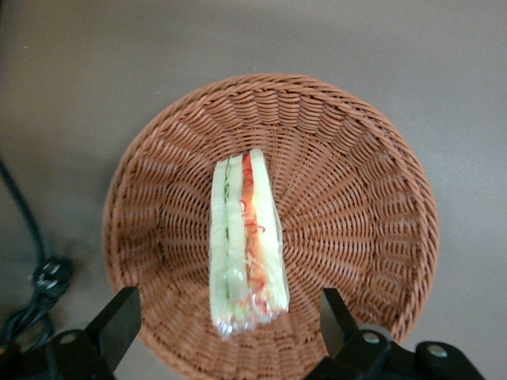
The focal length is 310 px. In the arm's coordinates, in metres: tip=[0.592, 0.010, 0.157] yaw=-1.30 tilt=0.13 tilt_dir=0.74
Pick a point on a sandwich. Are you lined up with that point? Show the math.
Sandwich: pixel (243, 245)
Going straight down, the gripper lands at: (241, 268)
Offset right in the picture ≈ 0.001 m
Offset up in the picture ≈ 0.013 m
Picture right, in the arm's axes = (cos(yaw), sin(yaw)) = (cos(-1.30), sin(-1.30)) = (0.267, -0.964)
Picture up, in the arm's axes = (-sin(yaw), cos(yaw)) = (0.964, 0.267)
Move = offset right * picture right + offset up * picture up = 0.001 * (0.267, -0.964) + 0.013 * (0.964, 0.267) = (0.013, 0.003) m
Target = tip + move = (0.592, 0.010) + (0.013, 0.003) = (0.605, 0.013) m
Distance to move = sqrt(0.013^2 + 0.003^2) = 0.013 m
Lined up (within 0.02 m)? 0.013 < 0.02, so yes
